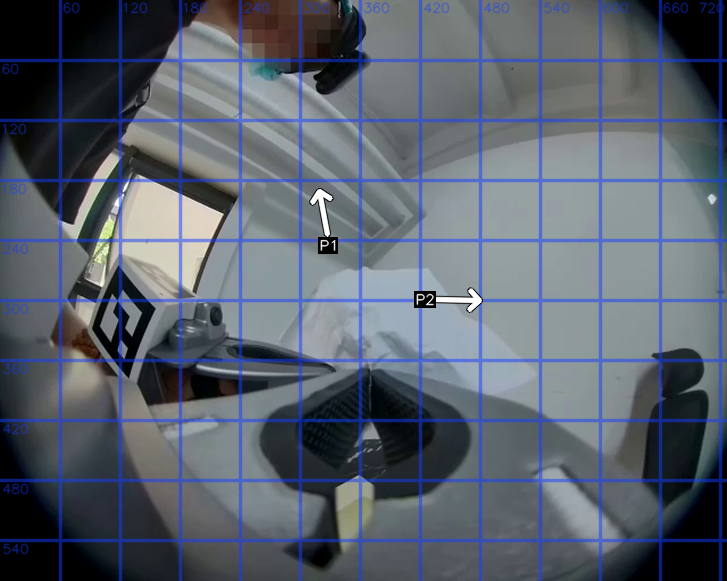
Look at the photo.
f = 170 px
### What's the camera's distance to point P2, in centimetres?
73.2 centimetres

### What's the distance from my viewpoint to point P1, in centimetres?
114.0 centimetres

